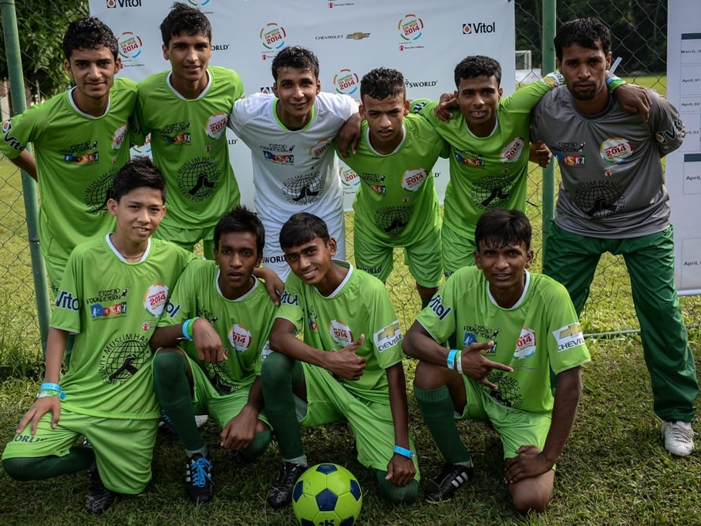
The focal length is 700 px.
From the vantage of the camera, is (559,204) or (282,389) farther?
(559,204)

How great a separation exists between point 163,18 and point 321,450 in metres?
2.66

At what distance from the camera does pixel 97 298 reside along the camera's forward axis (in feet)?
10.3

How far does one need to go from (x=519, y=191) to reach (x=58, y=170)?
2.39 metres

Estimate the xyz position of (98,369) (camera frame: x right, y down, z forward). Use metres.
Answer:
(-1.13, 0.48, 3.12)

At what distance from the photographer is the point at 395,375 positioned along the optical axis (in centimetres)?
305

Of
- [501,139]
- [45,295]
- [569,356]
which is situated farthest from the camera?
[45,295]

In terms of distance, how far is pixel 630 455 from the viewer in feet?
10.8

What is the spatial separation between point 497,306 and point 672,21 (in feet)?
7.22

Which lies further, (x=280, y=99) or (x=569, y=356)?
(x=280, y=99)

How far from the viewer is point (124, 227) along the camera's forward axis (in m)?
3.11

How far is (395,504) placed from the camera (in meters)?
2.96

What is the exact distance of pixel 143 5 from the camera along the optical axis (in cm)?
410

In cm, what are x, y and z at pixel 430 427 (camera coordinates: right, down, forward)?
(35, 72, 305)

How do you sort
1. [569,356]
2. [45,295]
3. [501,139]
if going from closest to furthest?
[569,356] < [501,139] < [45,295]

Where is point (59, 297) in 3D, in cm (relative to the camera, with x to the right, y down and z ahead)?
(-130, 15, 310)

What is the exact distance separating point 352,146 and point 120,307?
1409 millimetres

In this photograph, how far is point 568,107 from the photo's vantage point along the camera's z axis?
131 inches

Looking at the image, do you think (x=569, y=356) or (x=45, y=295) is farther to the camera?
(x=45, y=295)

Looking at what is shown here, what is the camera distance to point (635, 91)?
317 cm

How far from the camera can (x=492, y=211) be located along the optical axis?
9.79 feet

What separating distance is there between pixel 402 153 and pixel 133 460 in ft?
6.46

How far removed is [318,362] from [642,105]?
6.03 feet
